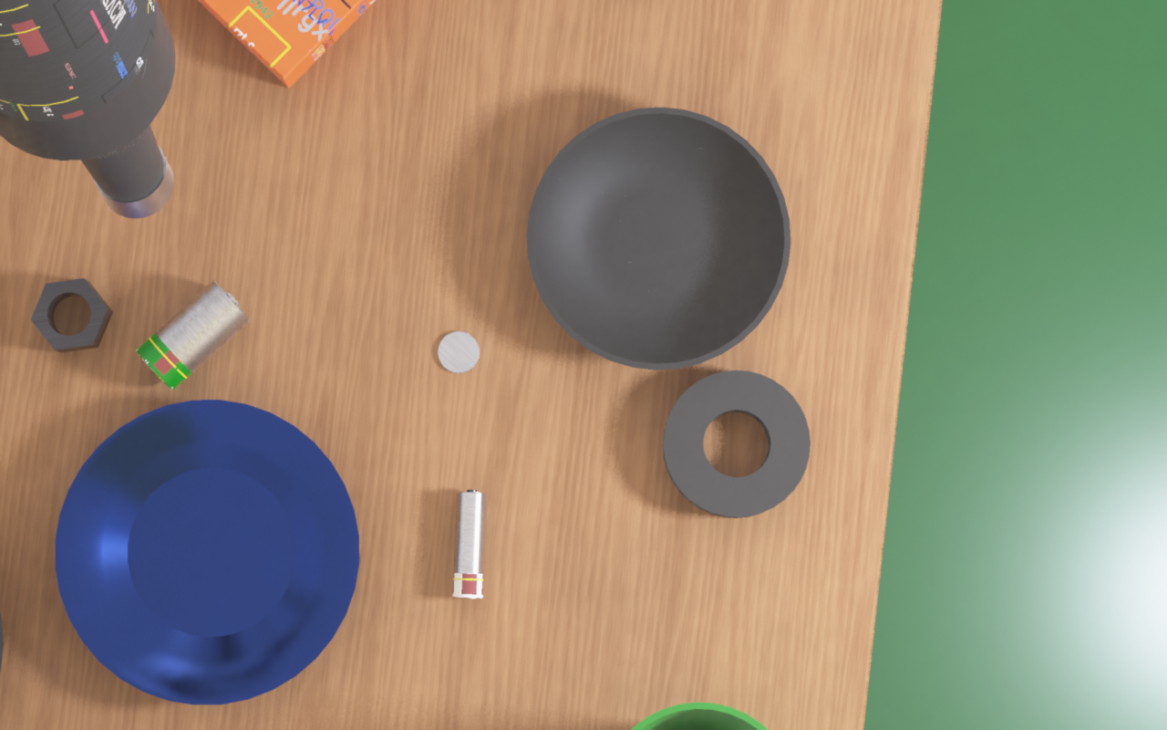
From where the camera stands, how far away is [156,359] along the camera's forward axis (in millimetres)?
1449

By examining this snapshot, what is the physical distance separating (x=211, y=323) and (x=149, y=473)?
78mm

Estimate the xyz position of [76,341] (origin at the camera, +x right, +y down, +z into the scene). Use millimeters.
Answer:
(-241, -11, 1459)

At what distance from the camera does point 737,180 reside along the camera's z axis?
57.83 inches

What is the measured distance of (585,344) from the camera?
144.7 cm

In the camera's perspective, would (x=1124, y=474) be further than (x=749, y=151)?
Yes

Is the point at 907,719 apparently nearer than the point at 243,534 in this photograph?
No

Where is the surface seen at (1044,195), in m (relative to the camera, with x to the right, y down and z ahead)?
(0.317, -0.116, 2.111)

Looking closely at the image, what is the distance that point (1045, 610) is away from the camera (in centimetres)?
209.0

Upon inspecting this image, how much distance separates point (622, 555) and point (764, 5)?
274 millimetres

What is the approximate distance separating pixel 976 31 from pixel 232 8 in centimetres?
79.3

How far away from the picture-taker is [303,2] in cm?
146.1

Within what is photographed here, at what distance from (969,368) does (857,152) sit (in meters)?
0.64

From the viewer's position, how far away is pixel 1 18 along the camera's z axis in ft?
3.34

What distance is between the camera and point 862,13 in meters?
1.49

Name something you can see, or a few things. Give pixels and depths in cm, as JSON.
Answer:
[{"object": "nut", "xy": [50, 304], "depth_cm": 146.2}]

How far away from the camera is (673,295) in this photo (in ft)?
4.83
